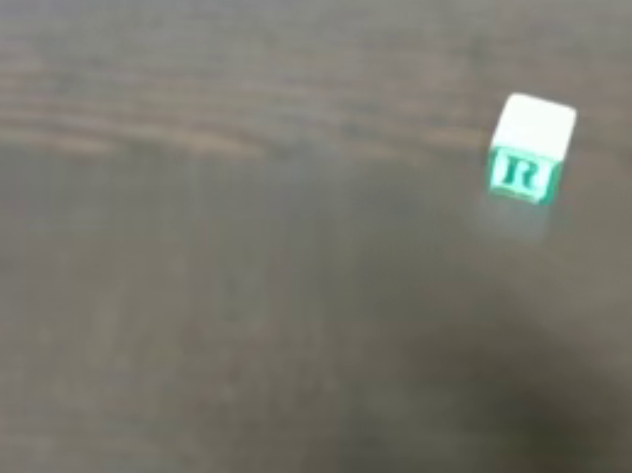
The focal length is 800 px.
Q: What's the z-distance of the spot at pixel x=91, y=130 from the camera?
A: 14.8 in.
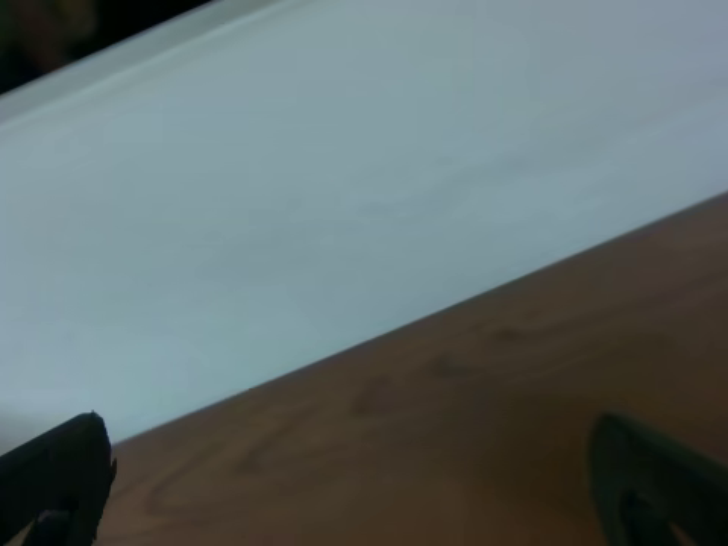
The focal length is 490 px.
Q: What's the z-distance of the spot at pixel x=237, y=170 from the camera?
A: 18.8 in.
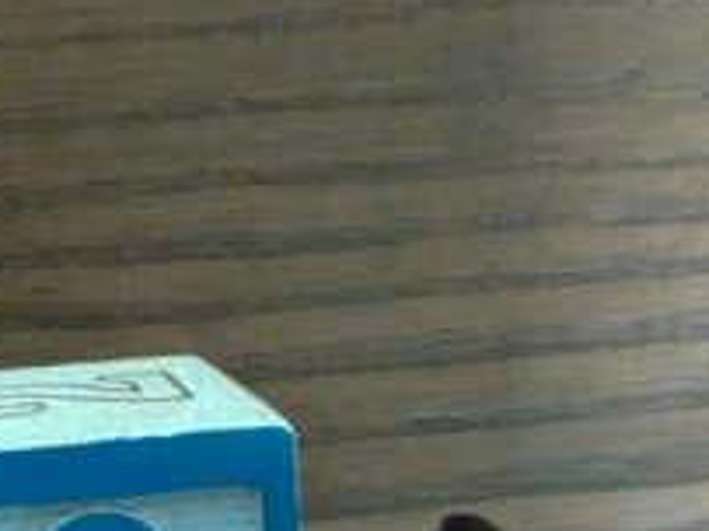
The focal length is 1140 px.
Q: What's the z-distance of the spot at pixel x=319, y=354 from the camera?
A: 4.6 in.
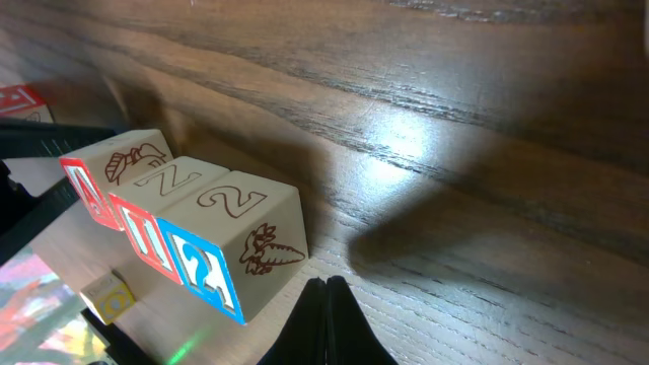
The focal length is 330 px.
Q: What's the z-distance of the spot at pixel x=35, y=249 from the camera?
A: 28.2 in.
